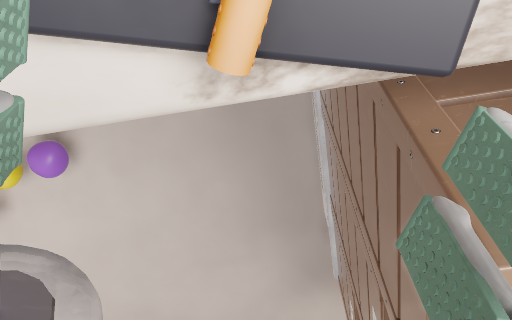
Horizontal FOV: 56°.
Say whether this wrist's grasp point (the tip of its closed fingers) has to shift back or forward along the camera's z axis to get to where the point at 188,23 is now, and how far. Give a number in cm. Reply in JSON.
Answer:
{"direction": "forward", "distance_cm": 10.0}

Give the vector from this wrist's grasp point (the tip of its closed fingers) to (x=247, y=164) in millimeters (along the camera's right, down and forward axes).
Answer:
(-18, 18, 1063)

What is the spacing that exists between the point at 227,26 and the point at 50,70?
0.348ft

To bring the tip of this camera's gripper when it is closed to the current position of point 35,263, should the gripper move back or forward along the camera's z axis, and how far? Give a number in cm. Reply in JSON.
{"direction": "back", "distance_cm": 8.7}

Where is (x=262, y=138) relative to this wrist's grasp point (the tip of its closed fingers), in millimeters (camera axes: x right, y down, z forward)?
(19, -45, 1024)

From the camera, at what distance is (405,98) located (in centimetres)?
34.2

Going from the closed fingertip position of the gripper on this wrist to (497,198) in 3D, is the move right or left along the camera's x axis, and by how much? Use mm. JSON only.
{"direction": "right", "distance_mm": 59}

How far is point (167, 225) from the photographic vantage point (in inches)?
50.76

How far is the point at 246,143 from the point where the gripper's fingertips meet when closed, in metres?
1.031

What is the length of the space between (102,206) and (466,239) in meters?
1.218

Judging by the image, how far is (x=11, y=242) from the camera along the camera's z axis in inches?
51.50

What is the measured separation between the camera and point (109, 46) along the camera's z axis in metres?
0.247

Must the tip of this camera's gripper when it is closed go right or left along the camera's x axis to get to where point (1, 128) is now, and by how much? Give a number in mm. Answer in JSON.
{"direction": "left", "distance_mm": 56}

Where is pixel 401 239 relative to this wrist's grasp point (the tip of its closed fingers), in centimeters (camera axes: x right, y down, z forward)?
(4.8, 3.2, 1.8)

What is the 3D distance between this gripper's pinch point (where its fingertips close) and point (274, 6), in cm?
11.7

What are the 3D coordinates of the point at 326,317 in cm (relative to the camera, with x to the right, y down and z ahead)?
(22.1, 49.4, 150.3)

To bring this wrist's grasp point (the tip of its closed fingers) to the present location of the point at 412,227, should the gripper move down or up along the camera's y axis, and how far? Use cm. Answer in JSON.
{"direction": "down", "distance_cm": 2.7}

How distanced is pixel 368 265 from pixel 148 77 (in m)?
0.426

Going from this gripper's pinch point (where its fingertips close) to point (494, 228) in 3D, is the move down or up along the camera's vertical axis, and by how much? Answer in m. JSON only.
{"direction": "down", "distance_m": 0.023}

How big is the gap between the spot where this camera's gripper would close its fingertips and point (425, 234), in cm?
5.9
